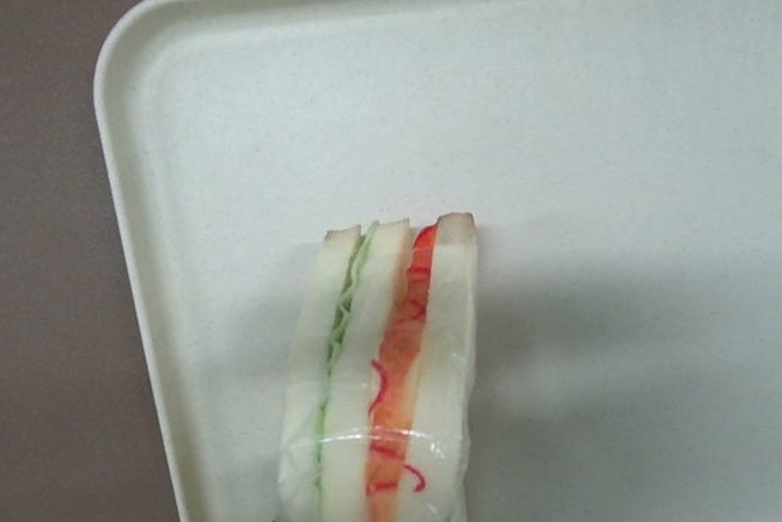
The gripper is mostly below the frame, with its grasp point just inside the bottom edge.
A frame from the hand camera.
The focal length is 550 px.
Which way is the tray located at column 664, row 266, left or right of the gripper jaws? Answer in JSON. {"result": "right"}
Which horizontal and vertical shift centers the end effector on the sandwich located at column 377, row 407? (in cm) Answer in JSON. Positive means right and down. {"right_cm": 0.3, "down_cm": -3.8}
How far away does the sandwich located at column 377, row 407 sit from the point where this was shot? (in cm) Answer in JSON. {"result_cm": 13.4}
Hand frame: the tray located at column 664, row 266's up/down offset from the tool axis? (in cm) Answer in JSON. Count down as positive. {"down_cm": -6.8}
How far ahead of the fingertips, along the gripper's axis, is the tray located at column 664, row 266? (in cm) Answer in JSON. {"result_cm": 5.0}
